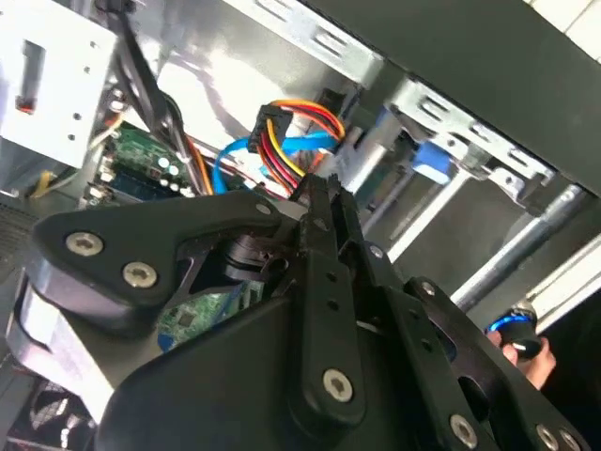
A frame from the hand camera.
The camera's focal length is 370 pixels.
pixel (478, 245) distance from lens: 8 inches
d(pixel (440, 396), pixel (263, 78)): 11 inches
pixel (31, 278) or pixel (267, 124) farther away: Pixel (267, 124)
